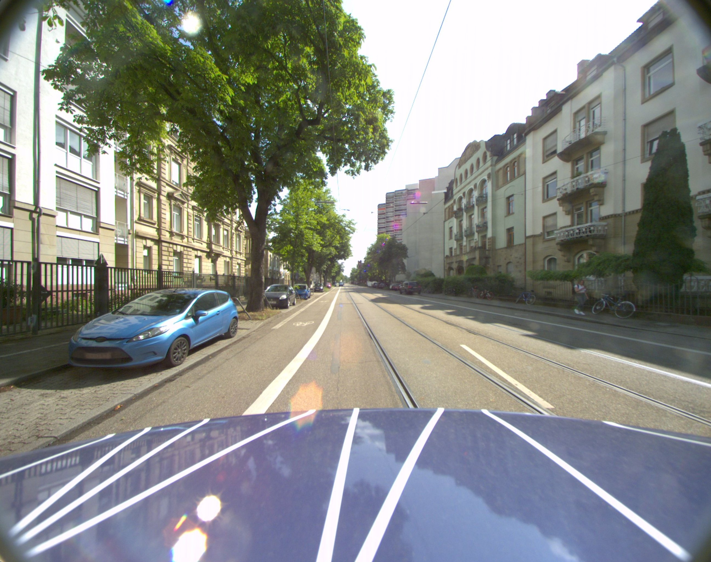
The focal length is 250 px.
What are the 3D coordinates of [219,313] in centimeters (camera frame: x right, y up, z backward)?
(-365, -79, -663)

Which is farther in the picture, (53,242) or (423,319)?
(53,242)

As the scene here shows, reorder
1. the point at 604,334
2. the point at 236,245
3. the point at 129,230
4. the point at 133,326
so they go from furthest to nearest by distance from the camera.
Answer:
the point at 236,245, the point at 129,230, the point at 604,334, the point at 133,326

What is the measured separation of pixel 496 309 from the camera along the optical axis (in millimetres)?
14939

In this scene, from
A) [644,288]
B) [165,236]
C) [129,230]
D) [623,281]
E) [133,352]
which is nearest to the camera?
[133,352]

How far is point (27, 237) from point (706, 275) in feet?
98.1

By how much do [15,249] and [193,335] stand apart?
41.1 ft

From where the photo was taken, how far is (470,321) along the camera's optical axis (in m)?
10.4

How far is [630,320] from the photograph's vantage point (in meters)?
10.2

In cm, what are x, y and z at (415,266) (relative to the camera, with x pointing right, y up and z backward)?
(1704, 508, -7188)

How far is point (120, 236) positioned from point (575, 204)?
3186 centimetres

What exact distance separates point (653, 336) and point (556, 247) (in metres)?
16.0

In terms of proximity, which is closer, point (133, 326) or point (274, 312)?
point (133, 326)

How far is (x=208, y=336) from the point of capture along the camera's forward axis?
6005mm

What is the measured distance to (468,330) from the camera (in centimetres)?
855

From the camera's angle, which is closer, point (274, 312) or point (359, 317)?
point (359, 317)

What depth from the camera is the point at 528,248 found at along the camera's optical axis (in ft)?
78.4

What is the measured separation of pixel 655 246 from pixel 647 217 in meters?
1.23

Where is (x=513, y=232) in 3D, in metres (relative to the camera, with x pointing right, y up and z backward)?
(16.85, 5.55, -26.78)

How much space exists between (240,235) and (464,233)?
31.4m

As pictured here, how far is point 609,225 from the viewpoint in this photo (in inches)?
650

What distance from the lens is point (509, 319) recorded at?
1103cm

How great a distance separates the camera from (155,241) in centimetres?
1869
